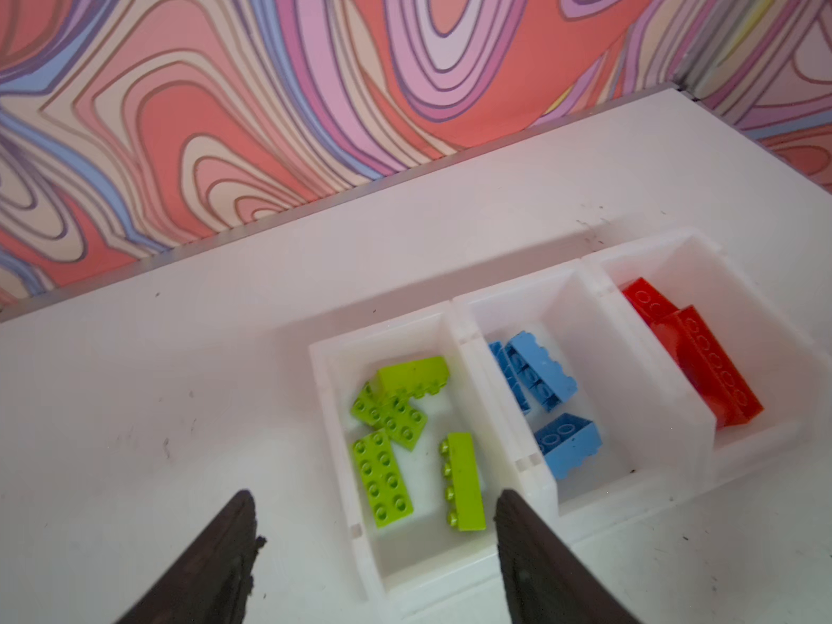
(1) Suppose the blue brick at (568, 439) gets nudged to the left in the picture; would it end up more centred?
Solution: yes
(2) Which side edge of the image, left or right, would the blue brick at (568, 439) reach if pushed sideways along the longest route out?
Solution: left
